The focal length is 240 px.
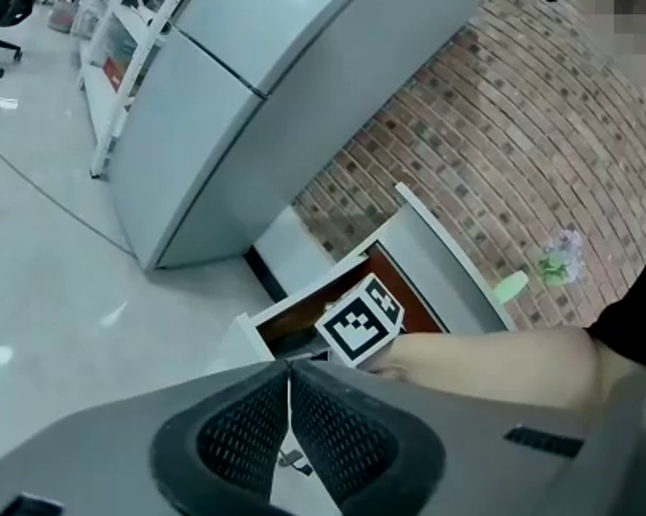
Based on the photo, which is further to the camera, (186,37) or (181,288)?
(181,288)

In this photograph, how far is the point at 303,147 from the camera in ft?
2.499

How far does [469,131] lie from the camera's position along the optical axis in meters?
0.815

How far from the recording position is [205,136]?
497 millimetres

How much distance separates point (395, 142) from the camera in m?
0.930

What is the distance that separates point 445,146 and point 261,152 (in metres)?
0.708

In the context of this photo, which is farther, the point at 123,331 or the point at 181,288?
the point at 181,288

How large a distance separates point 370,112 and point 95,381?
1257 mm

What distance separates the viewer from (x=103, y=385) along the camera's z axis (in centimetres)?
44.8

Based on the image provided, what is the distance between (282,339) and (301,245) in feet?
2.395

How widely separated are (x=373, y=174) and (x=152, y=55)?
39.25 inches

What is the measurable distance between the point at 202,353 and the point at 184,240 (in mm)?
399

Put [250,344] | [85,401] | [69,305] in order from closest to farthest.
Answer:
[250,344]
[85,401]
[69,305]

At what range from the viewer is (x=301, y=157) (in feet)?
2.638

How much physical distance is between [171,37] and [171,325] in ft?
3.216

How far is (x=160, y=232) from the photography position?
2.054 feet

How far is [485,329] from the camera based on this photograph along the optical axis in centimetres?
37.7

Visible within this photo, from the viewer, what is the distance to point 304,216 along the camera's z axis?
1.135 metres

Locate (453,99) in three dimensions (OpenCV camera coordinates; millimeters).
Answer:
(538, -618, 813)

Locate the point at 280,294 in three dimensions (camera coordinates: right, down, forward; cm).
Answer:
(-20.6, 18.4, 117.2)

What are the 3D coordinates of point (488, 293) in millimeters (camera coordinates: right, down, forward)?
(238, 52, 320)

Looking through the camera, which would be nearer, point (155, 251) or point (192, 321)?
point (155, 251)

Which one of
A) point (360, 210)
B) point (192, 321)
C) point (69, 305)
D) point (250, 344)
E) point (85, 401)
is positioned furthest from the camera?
point (360, 210)
